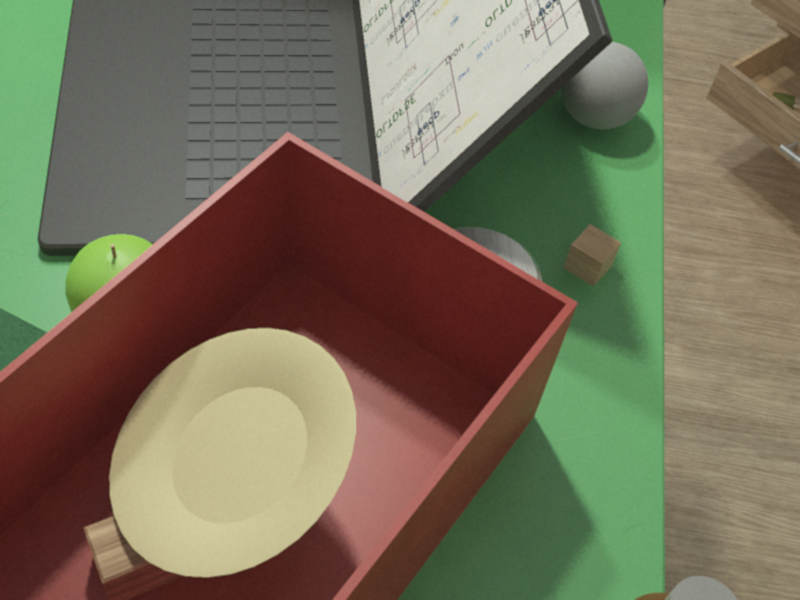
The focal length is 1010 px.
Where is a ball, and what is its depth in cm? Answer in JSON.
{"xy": [607, 89], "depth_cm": 75.5}
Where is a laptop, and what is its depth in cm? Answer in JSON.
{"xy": [299, 73], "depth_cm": 79.6}
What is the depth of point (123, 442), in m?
0.554
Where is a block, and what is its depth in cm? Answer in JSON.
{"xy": [591, 255], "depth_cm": 69.1}
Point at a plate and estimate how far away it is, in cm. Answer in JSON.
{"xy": [232, 452], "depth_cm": 54.1}
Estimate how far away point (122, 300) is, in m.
0.538
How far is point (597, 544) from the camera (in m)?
0.591
